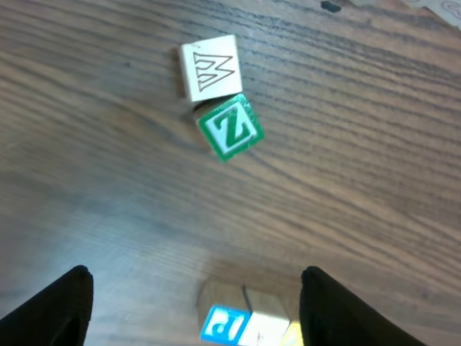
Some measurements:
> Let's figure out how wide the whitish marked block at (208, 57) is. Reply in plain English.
That'd be about 1.2 in.
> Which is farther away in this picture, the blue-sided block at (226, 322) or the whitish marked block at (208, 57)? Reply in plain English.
The blue-sided block is further.
